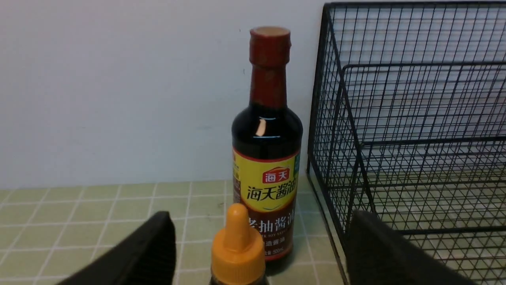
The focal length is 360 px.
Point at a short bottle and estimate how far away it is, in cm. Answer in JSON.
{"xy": [238, 253], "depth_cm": 19.8}
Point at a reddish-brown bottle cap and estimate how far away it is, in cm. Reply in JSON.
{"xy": [269, 42], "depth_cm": 25.6}
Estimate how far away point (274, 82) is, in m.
0.276
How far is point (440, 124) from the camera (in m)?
0.508
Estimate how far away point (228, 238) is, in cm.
19.8
